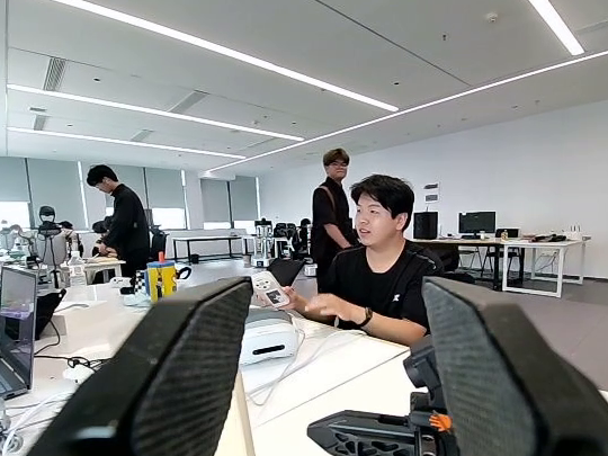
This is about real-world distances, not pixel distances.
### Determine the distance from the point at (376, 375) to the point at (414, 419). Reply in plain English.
About 51.0 centimeters apart.

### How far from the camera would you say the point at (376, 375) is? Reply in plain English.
Its depth is about 66.4 centimeters.

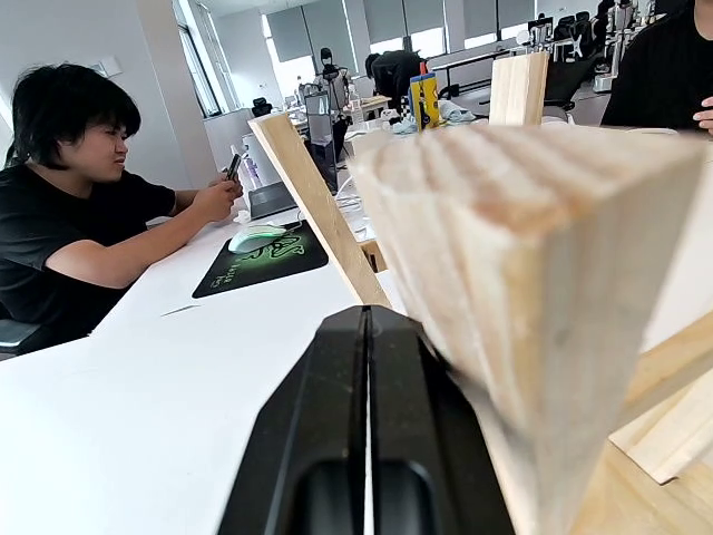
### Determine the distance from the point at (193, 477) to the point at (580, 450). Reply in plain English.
About 30.1 centimeters apart.

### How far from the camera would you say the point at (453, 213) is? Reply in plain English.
Its depth is about 6.8 centimeters.

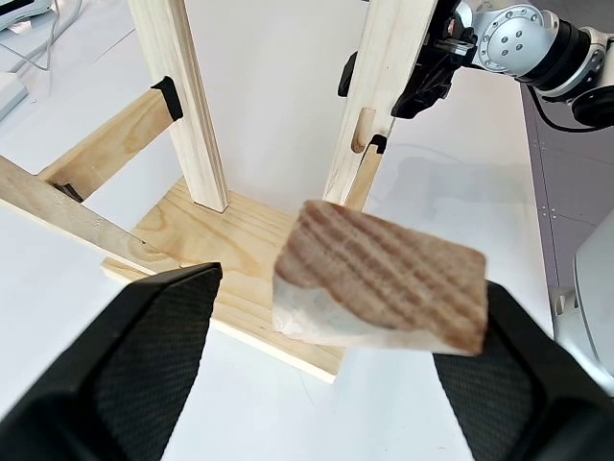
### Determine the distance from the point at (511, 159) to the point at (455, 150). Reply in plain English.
About 7.8 centimeters apart.

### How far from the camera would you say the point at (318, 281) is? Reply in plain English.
Its depth is about 7.4 centimeters.

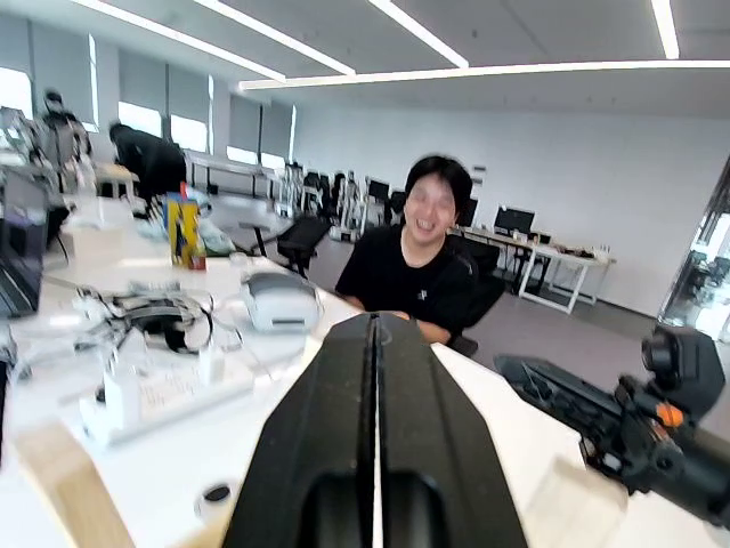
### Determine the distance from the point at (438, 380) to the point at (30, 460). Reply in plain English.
About 18.1 centimeters apart.

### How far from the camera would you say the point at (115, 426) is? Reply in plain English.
Its depth is about 42.7 centimeters.

